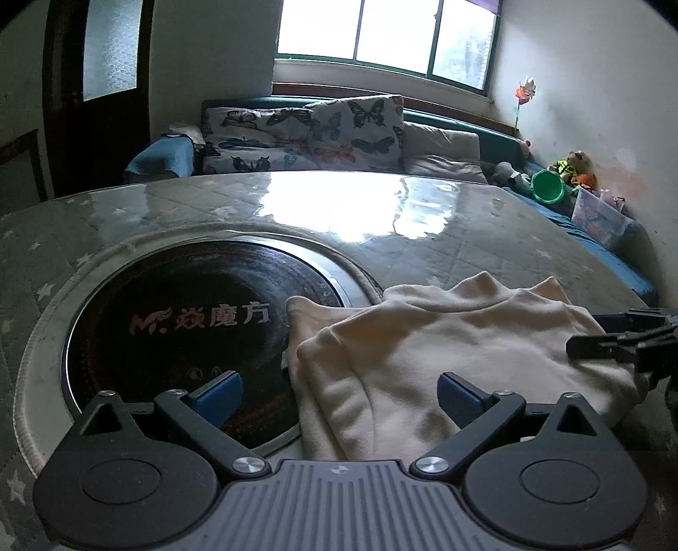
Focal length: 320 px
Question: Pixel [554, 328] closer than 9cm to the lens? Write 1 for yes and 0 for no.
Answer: 0

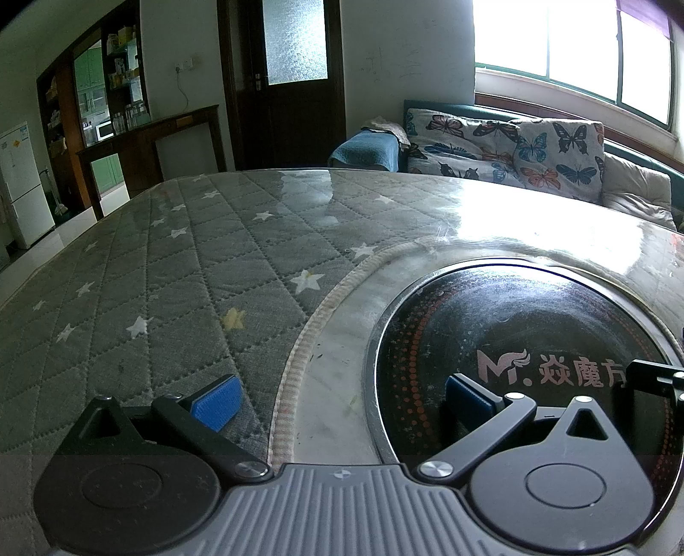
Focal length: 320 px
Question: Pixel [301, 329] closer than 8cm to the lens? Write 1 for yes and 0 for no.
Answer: 0

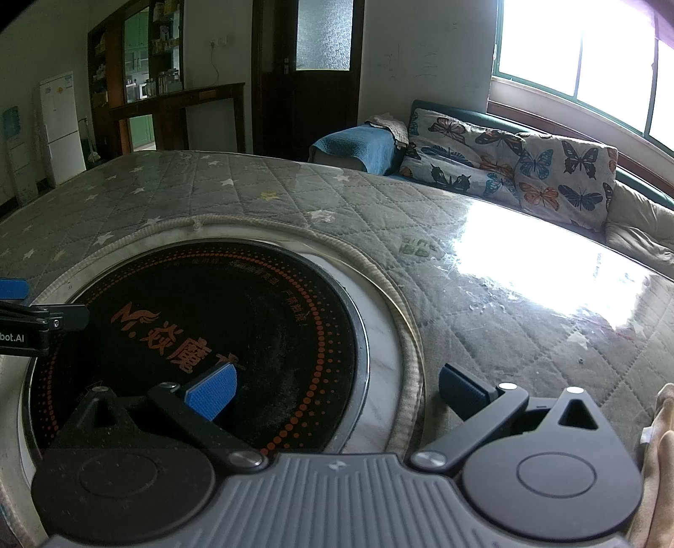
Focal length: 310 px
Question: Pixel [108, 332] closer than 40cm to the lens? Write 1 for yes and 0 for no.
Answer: 1

